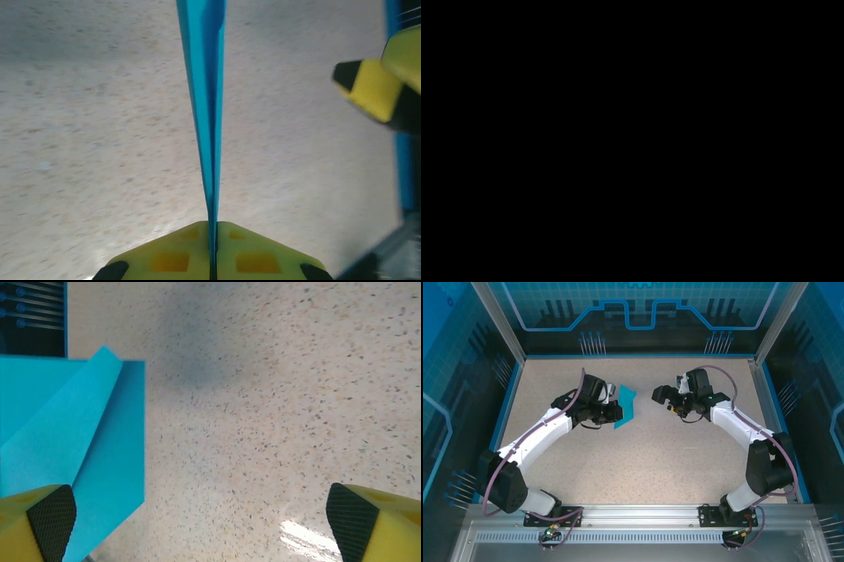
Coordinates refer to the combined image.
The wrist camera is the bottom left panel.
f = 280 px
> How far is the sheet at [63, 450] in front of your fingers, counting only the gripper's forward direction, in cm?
about 7.1 cm
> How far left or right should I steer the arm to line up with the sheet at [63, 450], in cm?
left: 8.6 cm
